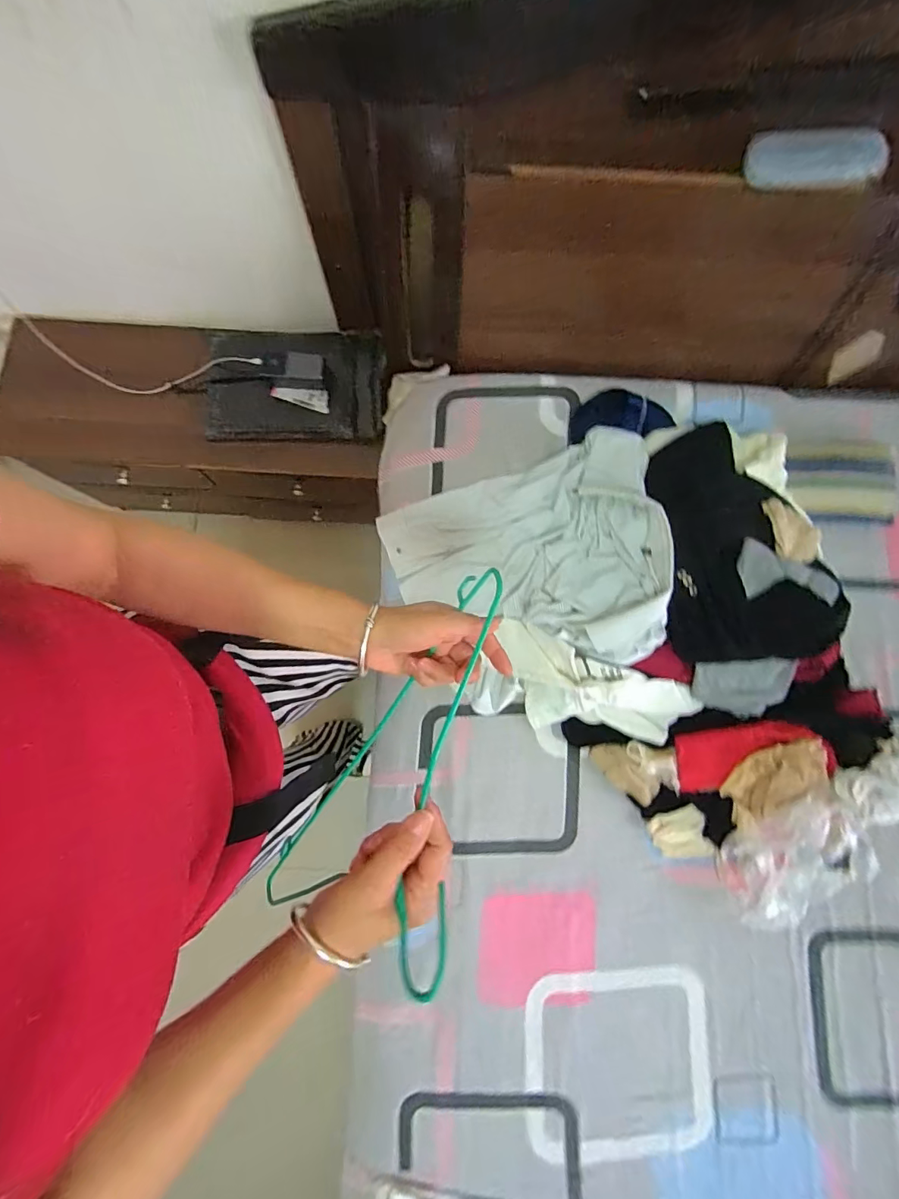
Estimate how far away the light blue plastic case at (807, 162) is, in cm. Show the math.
Endpoints: (742, 163), (889, 157)
True span: about 19.8 cm
Apparent span = sqrt((889 - 742)^2 + (163 - 157)^2) = 147 px
Focal length: about 460 px
Distance = focal length * true span / apparent span = 460 * 19.8 / 147 = 62.0 cm
